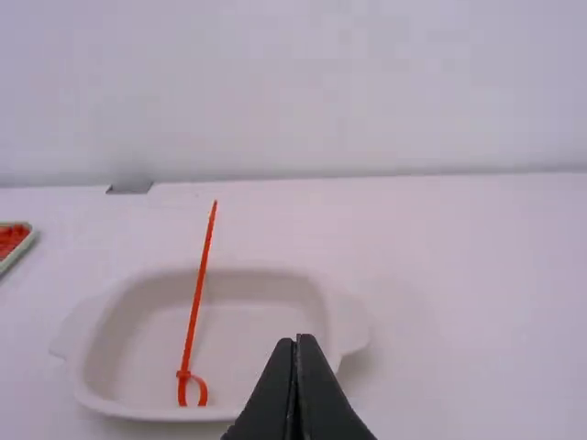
What's the z-distance of the white two-handled dish at pixel (341, 316) from the camera?
~11.3 inches

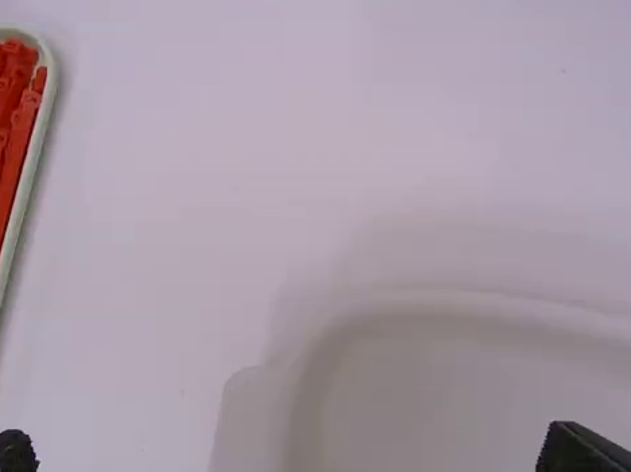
What's the z-distance of the spot at (293, 361) from the camera?
~8.6 inches

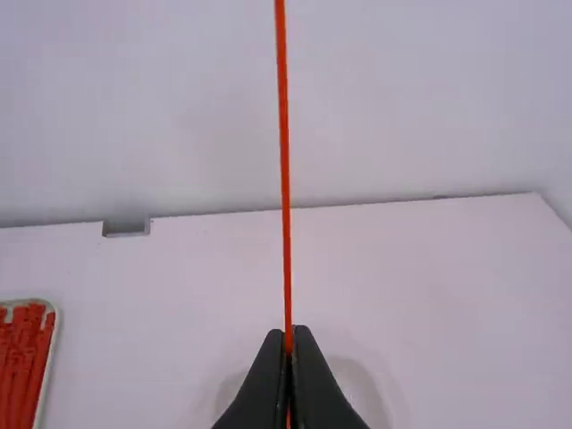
What's the z-distance of the spot at (546, 188) from the camera?
~28.9 inches

